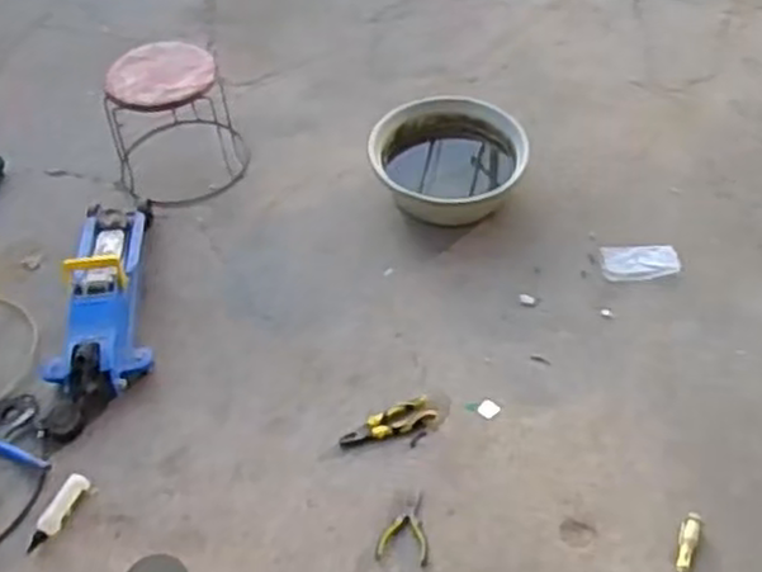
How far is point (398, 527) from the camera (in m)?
1.576
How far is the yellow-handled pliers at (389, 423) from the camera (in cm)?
173.1
